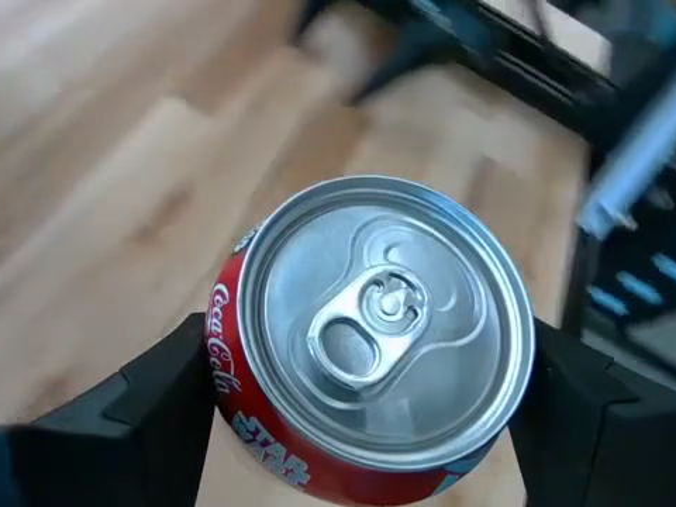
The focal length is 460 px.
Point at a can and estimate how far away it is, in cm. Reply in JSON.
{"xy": [369, 326], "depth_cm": 8.3}
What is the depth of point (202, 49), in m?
0.360
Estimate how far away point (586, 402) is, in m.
0.065
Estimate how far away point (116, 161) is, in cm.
29.4
